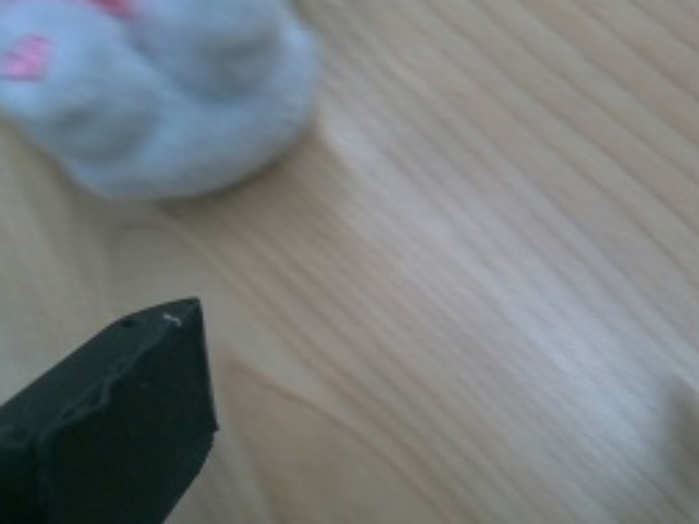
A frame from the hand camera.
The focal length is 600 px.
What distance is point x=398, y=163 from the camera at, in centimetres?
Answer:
14.0 cm
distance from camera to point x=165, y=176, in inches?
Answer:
5.0 in
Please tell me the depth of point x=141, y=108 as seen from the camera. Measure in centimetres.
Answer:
11.8 cm
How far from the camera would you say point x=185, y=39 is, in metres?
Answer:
0.112 m
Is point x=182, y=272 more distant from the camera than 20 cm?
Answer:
nope
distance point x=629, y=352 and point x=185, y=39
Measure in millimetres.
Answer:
102 mm
